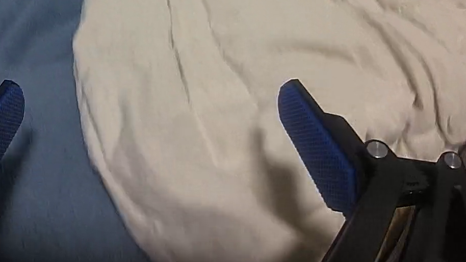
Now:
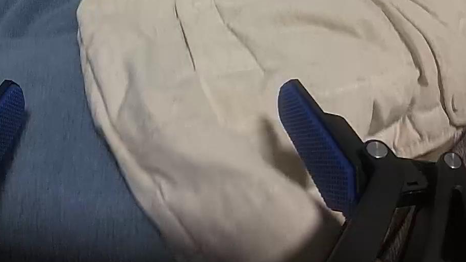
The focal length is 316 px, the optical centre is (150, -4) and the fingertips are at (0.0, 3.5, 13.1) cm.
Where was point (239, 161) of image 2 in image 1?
[231, 198]
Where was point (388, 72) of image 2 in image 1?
[383, 98]
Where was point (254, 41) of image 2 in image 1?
[249, 71]
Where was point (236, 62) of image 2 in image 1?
[230, 94]
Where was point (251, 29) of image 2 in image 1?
[246, 58]
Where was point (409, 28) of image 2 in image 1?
[405, 50]
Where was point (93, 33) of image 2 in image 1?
[87, 67]
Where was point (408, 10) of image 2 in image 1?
[405, 31]
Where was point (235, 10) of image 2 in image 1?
[231, 37]
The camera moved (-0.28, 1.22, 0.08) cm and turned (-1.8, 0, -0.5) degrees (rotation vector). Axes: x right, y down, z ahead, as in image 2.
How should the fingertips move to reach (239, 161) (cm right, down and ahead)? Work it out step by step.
Match in image 1: (231, 198)
Lens distortion: too large to triangulate
Depth by eye ≈ 9.6 cm
Right of the camera ≈ 3.1 cm
Down from the camera ≈ 5.7 cm
From the fingertips = (right, down, depth) - fingertips = (3.1, 5.7, 9.6) - (0.0, 3.5, 13.1) = (3.1, 2.2, -3.5) cm
If I closed now, would that point be between the fingertips? maybe
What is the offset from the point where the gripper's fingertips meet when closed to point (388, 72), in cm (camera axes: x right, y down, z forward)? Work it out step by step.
Match in image 1: (383, 98)
Lens distortion: too large to triangulate
Depth by eye ≈ 14.2 cm
Right of the camera ≈ 13.9 cm
Down from the camera ≈ 4.4 cm
From the fingertips = (right, down, depth) - fingertips = (13.9, 4.4, 14.2) - (0.0, 3.5, 13.1) = (13.9, 0.9, 1.1) cm
If I closed now, would that point be between the fingertips? no
